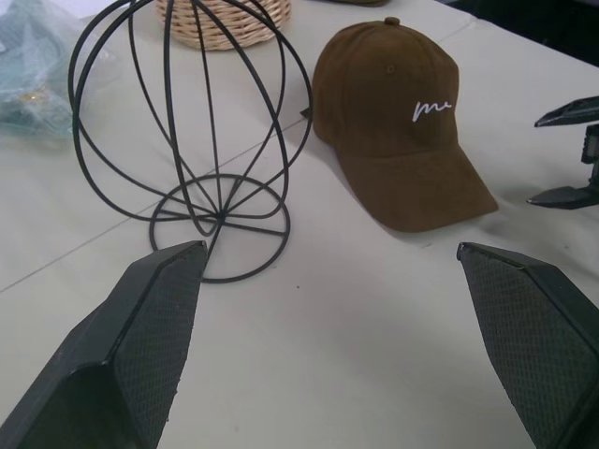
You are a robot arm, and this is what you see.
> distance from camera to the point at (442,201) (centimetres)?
34.5
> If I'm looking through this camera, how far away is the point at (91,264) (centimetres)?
29.0
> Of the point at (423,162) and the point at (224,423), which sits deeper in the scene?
point at (423,162)
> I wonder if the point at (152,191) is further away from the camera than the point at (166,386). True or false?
True.
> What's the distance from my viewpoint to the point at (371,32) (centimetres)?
35.3
